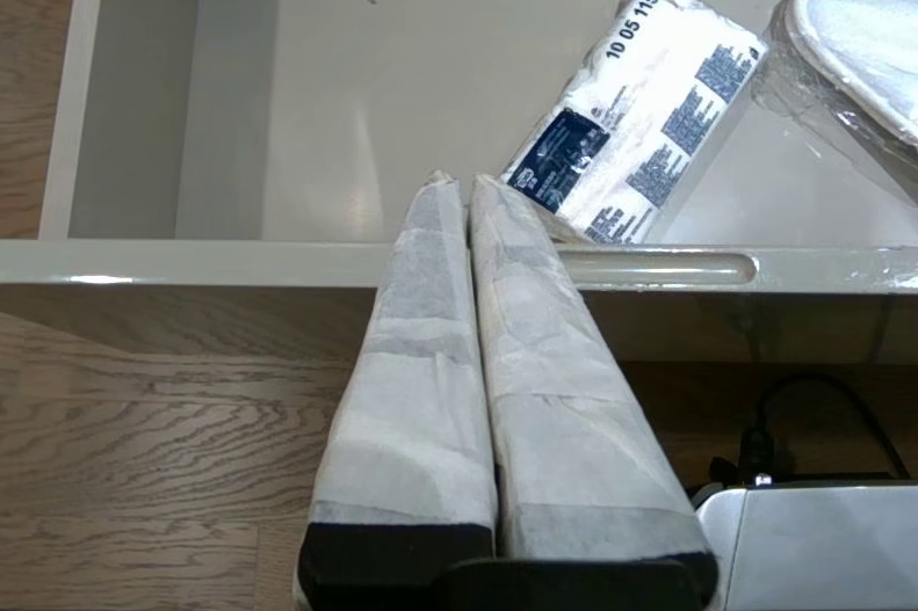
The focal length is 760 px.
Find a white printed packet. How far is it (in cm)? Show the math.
Position in the image: (605, 157)
Edge pixels: (572, 79), (691, 160)
Size in the image = √((691 − 572)² + (160 − 79)²) = 144 px
Real size ≈ 9.2 cm
Distance = focal length × real size ÷ size in the image = 760 × 9.2 ÷ 144 = 48.6 cm
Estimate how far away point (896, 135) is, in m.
0.487
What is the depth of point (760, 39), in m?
0.503
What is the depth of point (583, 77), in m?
0.502
